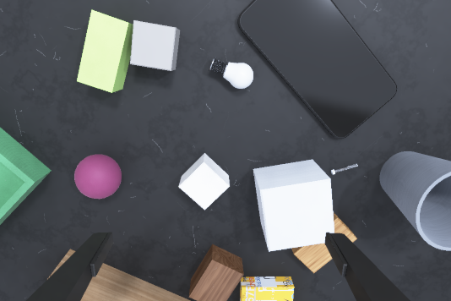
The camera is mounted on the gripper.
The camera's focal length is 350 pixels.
**Question:** gripper pushed 30 cm where it points... still short of the cube near (204, 182)? Reply YES or NO.
**Answer:** NO

**Question:** Distance from the jaw tips to the block near (105, 52) along the approach axis?
**Answer:** 16.6 cm

**Question:** How much up-down offset separates the block near (154, 46) from the TCP's approach line in the tool frame?
**Answer:** 7.9 cm up

**Question:** Give me the in-plane correction for aiming the gripper at the block near (216, 277).
**Answer:** 0.4 cm to the left and 14.7 cm down

